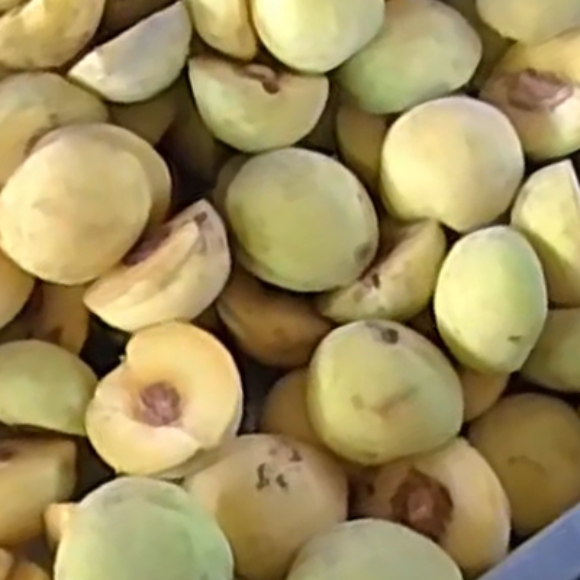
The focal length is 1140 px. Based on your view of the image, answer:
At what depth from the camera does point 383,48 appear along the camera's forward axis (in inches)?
19.63

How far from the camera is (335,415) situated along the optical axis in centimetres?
43.8

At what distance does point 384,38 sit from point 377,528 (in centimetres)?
21.6

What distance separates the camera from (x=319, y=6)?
0.46m

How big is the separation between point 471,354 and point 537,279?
0.126ft

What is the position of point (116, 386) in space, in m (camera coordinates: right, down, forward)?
(-0.069, 0.038, 0.451)

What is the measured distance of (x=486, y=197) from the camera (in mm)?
470

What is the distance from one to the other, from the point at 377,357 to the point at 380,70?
135 mm

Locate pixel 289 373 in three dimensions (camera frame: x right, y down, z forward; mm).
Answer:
(0, 35, 482)

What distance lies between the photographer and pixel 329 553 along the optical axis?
0.40m

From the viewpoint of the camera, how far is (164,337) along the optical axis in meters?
0.45

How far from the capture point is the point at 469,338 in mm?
446

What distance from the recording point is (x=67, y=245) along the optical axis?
448mm

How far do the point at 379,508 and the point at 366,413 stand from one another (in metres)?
0.04

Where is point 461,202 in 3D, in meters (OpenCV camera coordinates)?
(0.070, -0.036, 0.468)

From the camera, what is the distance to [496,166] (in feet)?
1.54

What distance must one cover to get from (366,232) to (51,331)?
0.468 ft

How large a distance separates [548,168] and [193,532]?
21.0 cm
